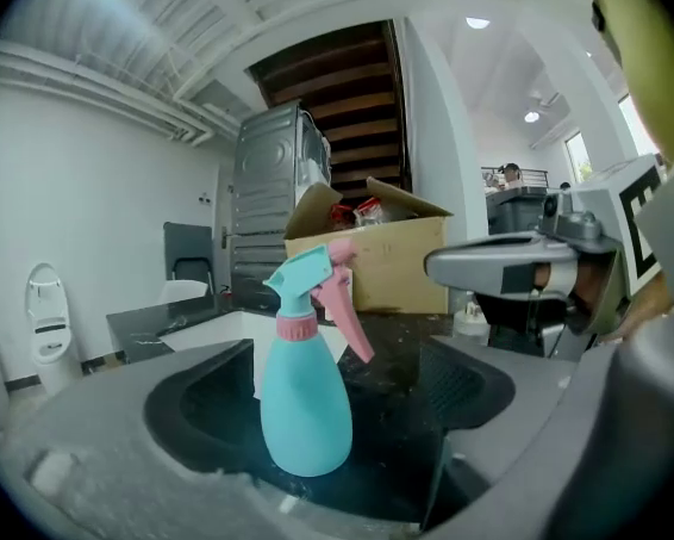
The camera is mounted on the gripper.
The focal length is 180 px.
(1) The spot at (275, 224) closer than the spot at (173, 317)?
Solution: no
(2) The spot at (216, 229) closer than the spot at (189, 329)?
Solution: no
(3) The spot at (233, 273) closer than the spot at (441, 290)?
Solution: no
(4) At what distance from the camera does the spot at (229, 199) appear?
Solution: 239 centimetres or so.
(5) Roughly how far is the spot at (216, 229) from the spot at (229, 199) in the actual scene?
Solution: About 54 centimetres apart.
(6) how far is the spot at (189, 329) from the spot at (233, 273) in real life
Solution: That's roughly 72 centimetres.
